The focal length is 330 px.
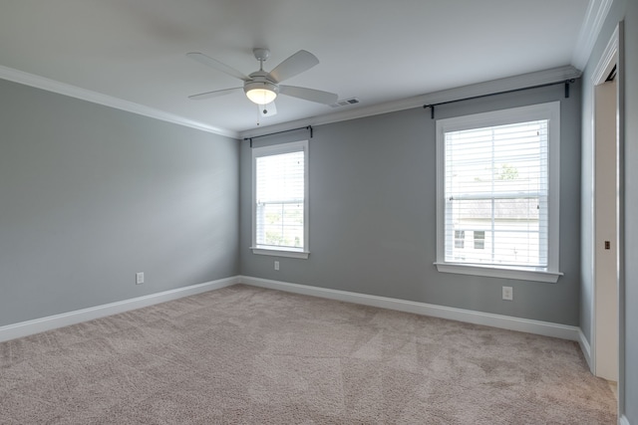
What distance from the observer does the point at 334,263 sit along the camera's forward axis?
4.43m

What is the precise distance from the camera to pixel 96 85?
11.1 ft

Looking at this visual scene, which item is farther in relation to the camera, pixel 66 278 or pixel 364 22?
pixel 66 278

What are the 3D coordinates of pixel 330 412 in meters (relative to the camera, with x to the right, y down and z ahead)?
(0.07, 1.18, 1.93)

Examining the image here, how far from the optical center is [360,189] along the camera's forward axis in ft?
13.8

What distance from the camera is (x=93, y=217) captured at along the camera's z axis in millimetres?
3666

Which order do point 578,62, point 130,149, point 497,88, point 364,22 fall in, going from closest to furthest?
point 364,22
point 578,62
point 497,88
point 130,149

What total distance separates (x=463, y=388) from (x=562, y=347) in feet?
4.26

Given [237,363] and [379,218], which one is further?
[379,218]

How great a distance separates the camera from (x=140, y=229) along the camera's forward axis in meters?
4.11

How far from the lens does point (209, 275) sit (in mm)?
4973

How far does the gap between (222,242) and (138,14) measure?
11.5 feet

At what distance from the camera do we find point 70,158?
3480 millimetres

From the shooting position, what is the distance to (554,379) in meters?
2.30

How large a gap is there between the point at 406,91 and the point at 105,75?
3.04 m

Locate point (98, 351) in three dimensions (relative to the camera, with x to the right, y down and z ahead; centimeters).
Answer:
(-188, 119, 278)

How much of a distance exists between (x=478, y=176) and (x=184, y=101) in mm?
3406

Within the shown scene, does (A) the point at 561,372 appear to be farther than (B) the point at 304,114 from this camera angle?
No

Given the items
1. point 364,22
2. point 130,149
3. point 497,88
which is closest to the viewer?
point 364,22

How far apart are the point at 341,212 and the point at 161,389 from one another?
2.83 metres

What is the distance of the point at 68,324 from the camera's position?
343 cm

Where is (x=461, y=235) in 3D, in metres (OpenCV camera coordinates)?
(1.54, 0.25, 3.53)

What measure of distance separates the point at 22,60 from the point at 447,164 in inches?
163
